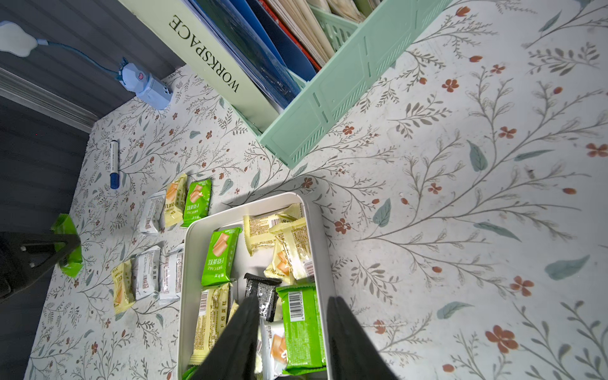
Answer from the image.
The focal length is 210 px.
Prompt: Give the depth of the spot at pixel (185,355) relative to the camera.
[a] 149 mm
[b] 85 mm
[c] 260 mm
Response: c

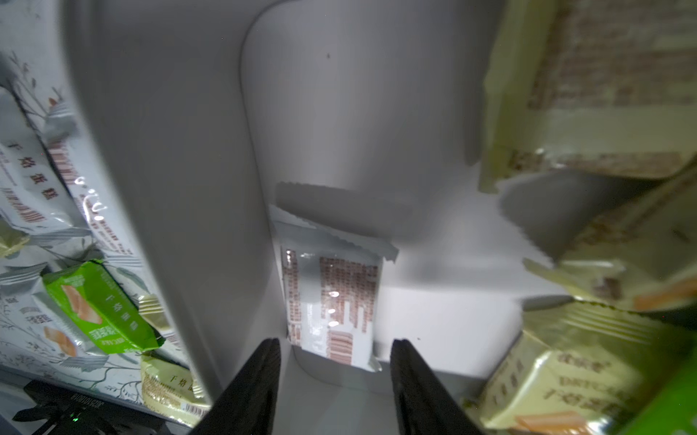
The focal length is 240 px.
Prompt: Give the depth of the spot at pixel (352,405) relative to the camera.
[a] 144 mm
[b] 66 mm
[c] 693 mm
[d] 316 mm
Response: a

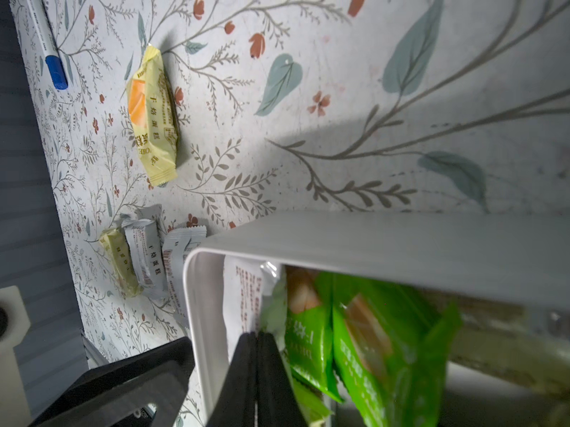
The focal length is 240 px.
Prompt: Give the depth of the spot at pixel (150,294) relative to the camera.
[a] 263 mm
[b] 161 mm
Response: a

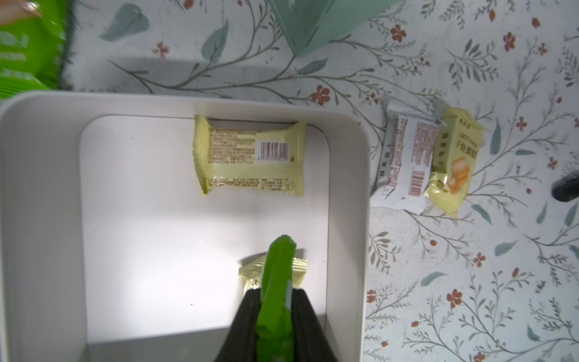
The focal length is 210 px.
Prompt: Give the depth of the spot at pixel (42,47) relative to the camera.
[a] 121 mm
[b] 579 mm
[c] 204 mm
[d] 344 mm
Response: a

